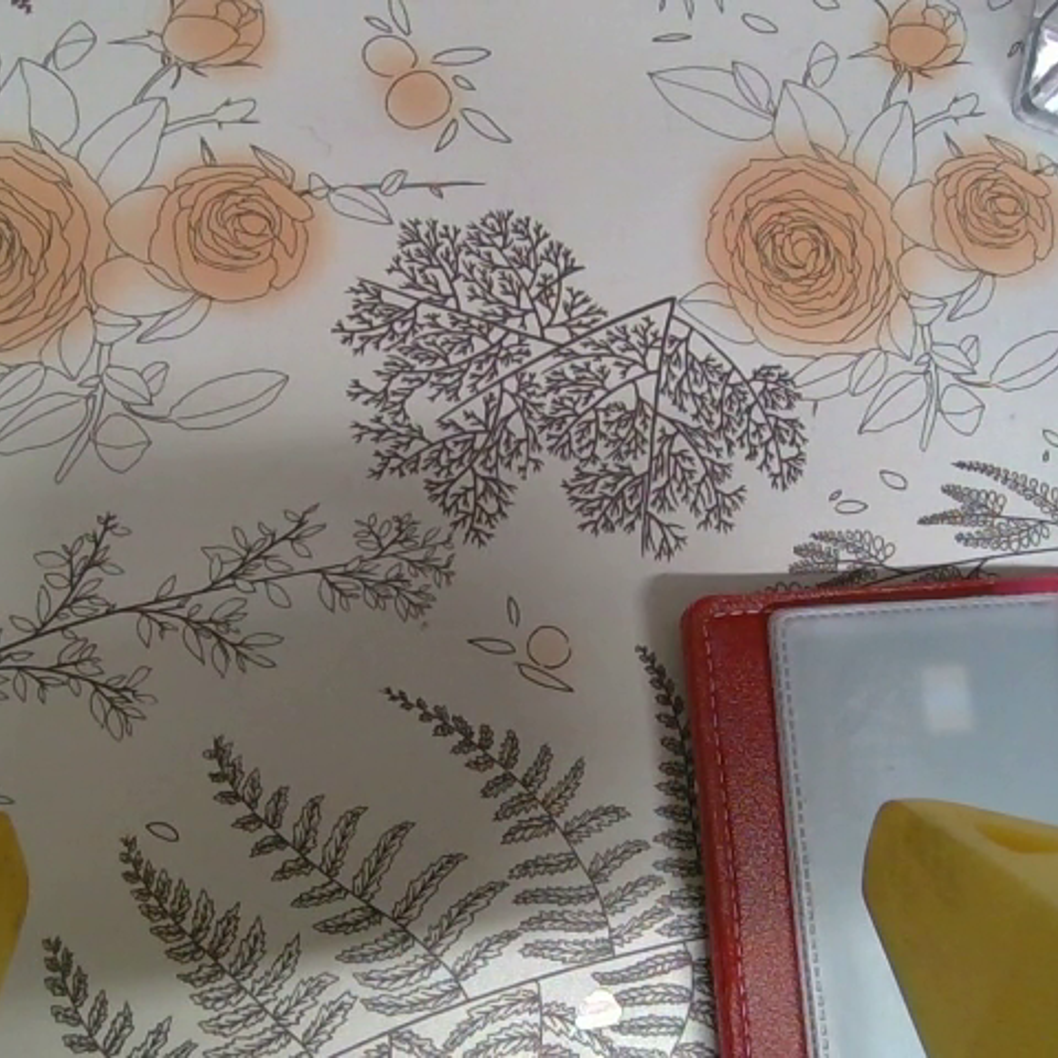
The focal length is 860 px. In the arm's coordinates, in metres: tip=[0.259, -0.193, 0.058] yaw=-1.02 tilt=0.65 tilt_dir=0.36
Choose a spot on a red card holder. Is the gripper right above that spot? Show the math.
Red card holder: at (724, 627)
Where the gripper would land: (405, 797)
Gap right in the image ≈ 0.051 m
Gap up in the image ≈ 0.026 m
Image right, in the arm's axes = (cos(yaw), sin(yaw)) = (cos(-1.02), sin(-1.02)) = (0.523, -0.852)
Image up, in the arm's axes = (-sin(yaw), cos(yaw)) = (0.852, 0.523)
Move = gap right * image right + gap up * image up = 0.051 * (0.523, -0.852) + 0.026 * (0.852, 0.523) = (0.049, -0.030) m
Target = tip + move = (0.259, -0.193) + (0.049, -0.030) = (0.308, -0.223) m
Length of the move = sqrt(0.049^2 + (-0.030)^2) = 0.057 m
Lined up (within 0.02 m)? 0.057 >= 0.02, so no
